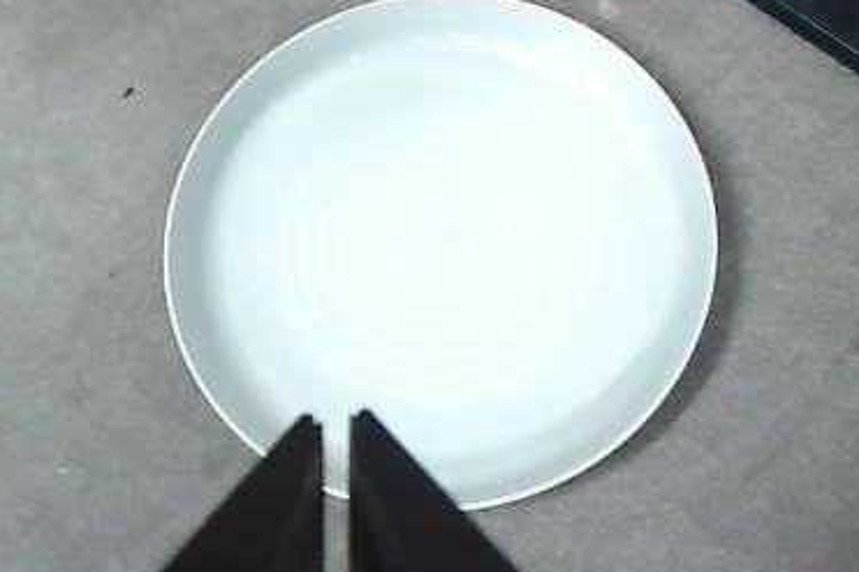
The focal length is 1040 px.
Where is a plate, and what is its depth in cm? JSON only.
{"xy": [443, 209], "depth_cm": 36.9}
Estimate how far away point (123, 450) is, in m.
0.36
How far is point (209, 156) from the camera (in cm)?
38.4
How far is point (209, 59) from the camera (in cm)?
41.7
